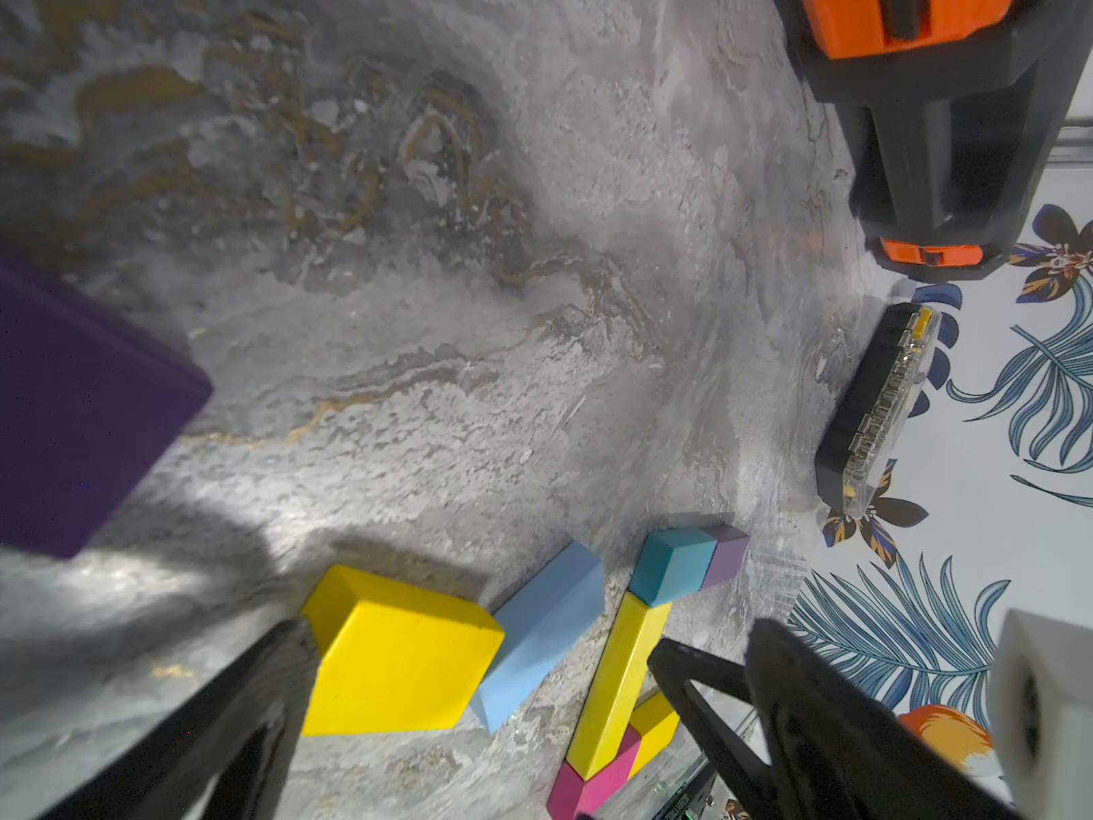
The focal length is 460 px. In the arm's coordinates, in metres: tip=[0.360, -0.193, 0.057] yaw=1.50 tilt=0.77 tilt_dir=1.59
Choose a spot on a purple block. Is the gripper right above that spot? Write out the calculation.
Purple block: at (37, 402)
Going straight down, the gripper lands at: (416, 536)
Error right in the image ≈ -0.054 m
Error up in the image ≈ 0.060 m
Image right, in the arm's axes = (cos(yaw), sin(yaw)) = (cos(1.50), sin(1.50)) = (0.071, 0.997)
Image up, in the arm's axes = (-sin(yaw), cos(yaw)) = (-0.997, 0.071)
Move = error right × image right + error up × image up = -0.054 × (0.071, 0.997) + 0.060 × (-0.997, 0.071) = (-0.064, -0.050) m
Target = tip + move = (0.360, -0.193) + (-0.064, -0.050) = (0.296, -0.243) m
Distance to move = √((-0.064)² + (-0.050)²) = 0.081 m
Lined up (within 0.02 m)? 0.081 ≥ 0.02, so no
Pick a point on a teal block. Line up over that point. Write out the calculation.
Teal block: at (674, 553)
Going straight down, the gripper lands at: (416, 536)
Error right in the image ≈ 0.124 m
Error up in the image ≈ -0.072 m
Image right, in the arm's axes = (cos(yaw), sin(yaw)) = (cos(1.50), sin(1.50)) = (0.071, 0.997)
Image up, in the arm's axes = (-sin(yaw), cos(yaw)) = (-0.997, 0.071)
Move = error right × image right + error up × image up = 0.124 × (0.071, 0.997) + (-0.072) × (-0.997, 0.071) = (0.081, 0.119) m
Target = tip + move = (0.360, -0.193) + (0.081, 0.119) = (0.441, -0.074) m
Distance to move = √(0.081² + 0.119²) = 0.144 m
Lined up before moving (within 0.02 m)? 0.144 ≥ 0.02, so no
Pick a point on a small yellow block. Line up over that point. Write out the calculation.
Small yellow block: at (656, 721)
Going straight down, the gripper lands at: (416, 536)
Error right in the image ≈ 0.139 m
Error up in the image ≈ -0.210 m
Image right, in the arm's axes = (cos(yaw), sin(yaw)) = (cos(1.50), sin(1.50)) = (0.071, 0.997)
Image up, in the arm's axes = (-sin(yaw), cos(yaw)) = (-0.997, 0.071)
Move = error right × image right + error up × image up = 0.139 × (0.071, 0.997) + (-0.210) × (-0.997, 0.071) = (0.219, 0.124) m
Target = tip + move = (0.360, -0.193) + (0.219, 0.124) = (0.579, -0.069) m
Distance to move = √(0.219² + 0.124²) = 0.252 m
Lined up before moving (within 0.02 m)? 0.252 ≥ 0.02, so no
